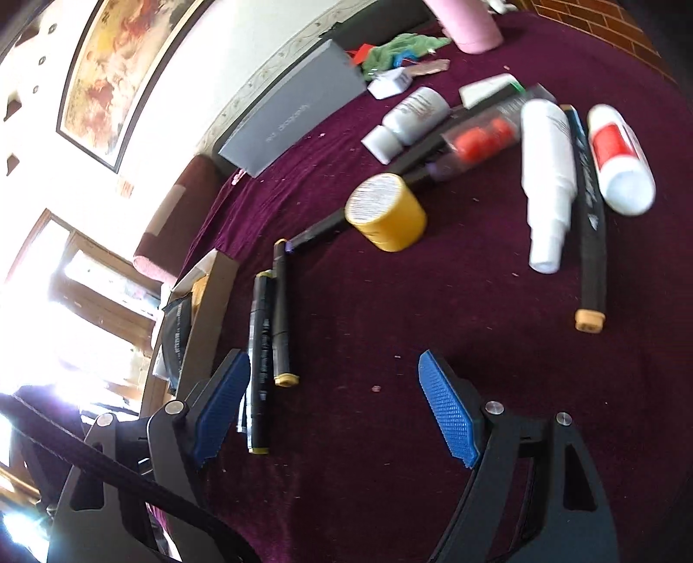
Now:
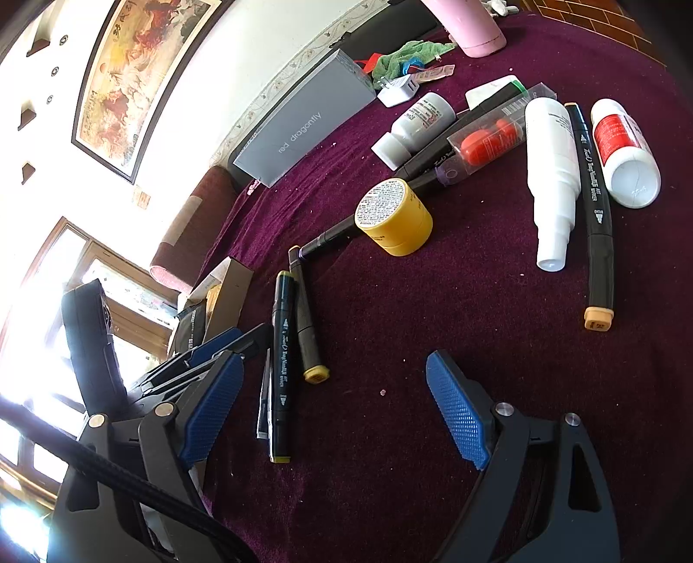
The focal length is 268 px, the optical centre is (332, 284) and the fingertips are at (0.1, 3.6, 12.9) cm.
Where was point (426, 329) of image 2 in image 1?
[420, 326]
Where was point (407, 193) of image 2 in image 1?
[401, 189]
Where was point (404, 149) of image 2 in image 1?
[397, 143]
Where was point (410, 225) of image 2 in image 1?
[404, 221]
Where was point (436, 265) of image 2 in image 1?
[429, 262]
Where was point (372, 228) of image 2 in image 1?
[365, 223]
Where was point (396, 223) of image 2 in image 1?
[389, 219]
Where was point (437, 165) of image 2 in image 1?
[430, 161]
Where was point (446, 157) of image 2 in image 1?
[440, 153]
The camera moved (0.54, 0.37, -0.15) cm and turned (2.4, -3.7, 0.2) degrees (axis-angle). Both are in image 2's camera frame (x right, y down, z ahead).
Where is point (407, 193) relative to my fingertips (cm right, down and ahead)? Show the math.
Same point in image 1: (401, 189)
Lens distortion: small
Without the rotation = (401, 189) rotated by (-2.4, 3.7, -0.2) degrees = (418, 200)
Disparity in x = 418 - 407 = 11 px
Pixels from centre = 418 - 332 = 86 px
Depth = (focal length * move right - pixels from centre * move ahead) / disparity = (268 * 0.54 - 86 * (-0.15)) / 11 = (144.72 - (-12.9)) / 11 = 157.62 / 11 = 14.3 cm
Right of the camera ≈ 4.3 cm
Down from the camera ≈ -5.3 cm
From the fingertips = (right, down, depth) - fingertips = (4.3, -5.3, 14.3) - (0.1, 3.6, 12.9) = (4.2, -8.9, 1.4) cm
Would closing now pinch that exact spot? no
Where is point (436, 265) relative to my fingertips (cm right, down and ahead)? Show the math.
Same point in image 1: (429, 262)
Lens distortion: too large to triangulate
Estimated depth ≈ 14.2 cm
Right of the camera ≈ 5.8 cm
Down from the camera ≈ -1.1 cm
From the fingertips = (right, down, depth) - fingertips = (5.8, -1.1, 14.2) - (0.1, 3.6, 12.9) = (5.7, -4.7, 1.3) cm
Would closing now pinch that exact spot? no
